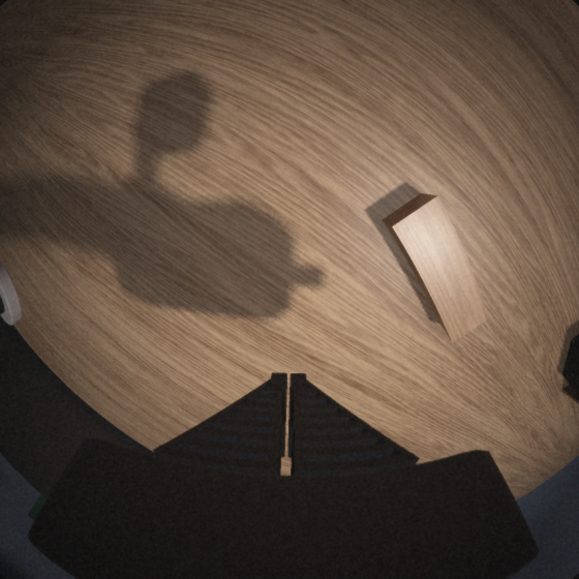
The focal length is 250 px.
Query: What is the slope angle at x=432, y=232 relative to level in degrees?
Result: 0
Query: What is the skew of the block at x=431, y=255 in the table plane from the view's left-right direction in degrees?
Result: 52
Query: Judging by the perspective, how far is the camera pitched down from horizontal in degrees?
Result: 65
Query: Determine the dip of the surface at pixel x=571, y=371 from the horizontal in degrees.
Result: 90
